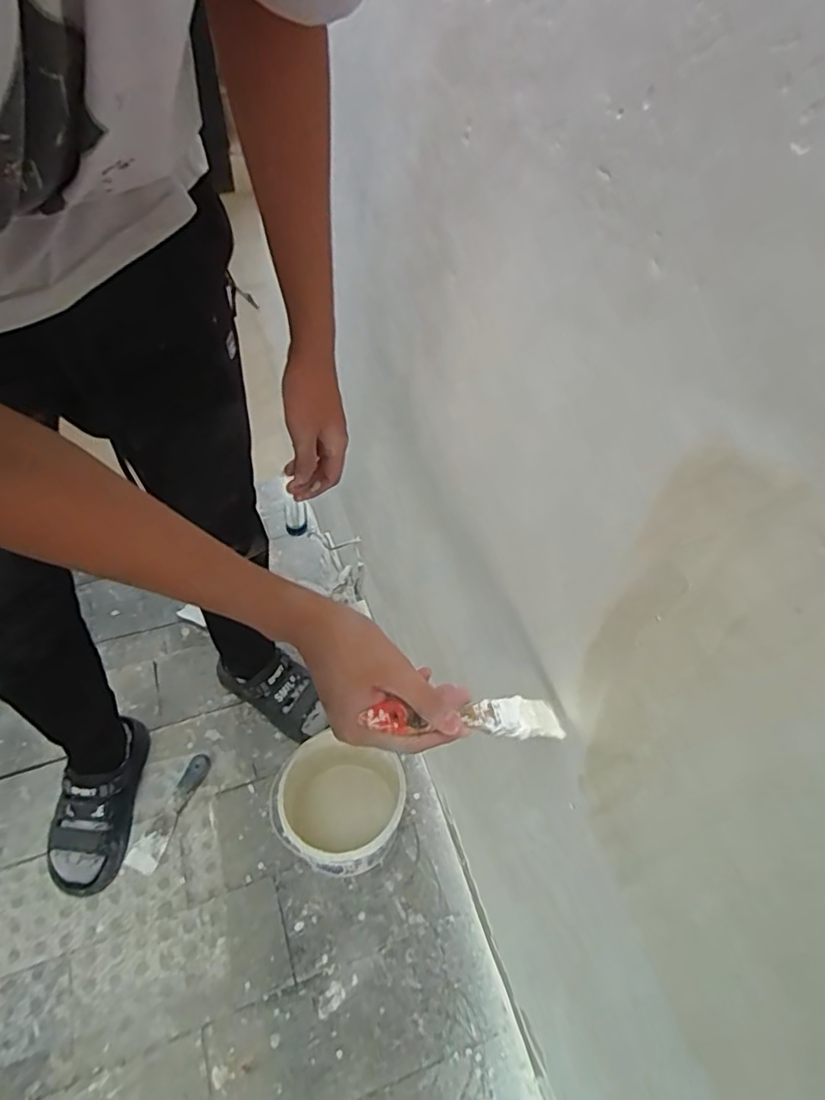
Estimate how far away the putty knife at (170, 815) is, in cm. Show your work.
Edge pixels: (200, 753), (136, 872)
Real size across the view ≈ 23.3 cm
Apparent size = √((200 - 136)² + (872 - 753)²) = 135 px
Focal length ≈ 580 px
Distance from the camera = focal length · real size / apparent size = 580 · 23.3 / 135 = 100.1 cm
